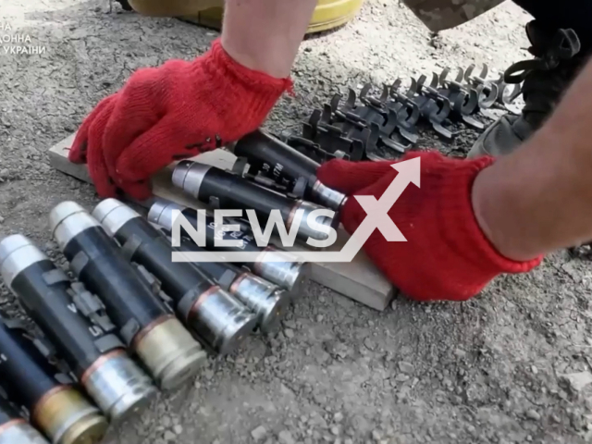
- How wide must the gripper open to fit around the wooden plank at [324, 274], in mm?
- 100 mm
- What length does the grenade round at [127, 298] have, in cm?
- 18.0 cm
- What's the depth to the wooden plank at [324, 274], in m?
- 0.867 m
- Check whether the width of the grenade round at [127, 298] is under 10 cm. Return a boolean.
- True
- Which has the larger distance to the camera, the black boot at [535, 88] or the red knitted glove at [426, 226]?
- The black boot
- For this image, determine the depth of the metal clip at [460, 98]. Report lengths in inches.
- 43.5 in
